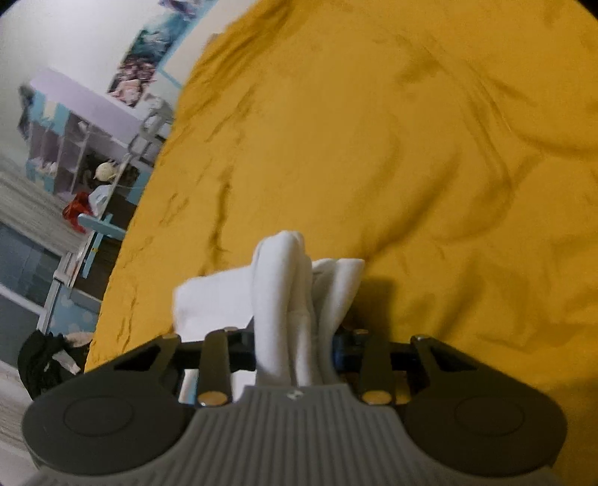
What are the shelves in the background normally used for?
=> They are used for storing and displaying things.
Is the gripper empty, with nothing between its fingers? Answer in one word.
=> No
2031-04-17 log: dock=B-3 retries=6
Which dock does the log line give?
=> Dock B-3
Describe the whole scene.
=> A black and grey gripper is holding a bunched-up piece of white fabric over a wrinkled mustard-yellow cloth surface. The view is tilted, and in the blurry background on the left are shelves with assorted items, a window and a colourful picture on a pale wall.
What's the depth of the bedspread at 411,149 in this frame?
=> 166 millimetres
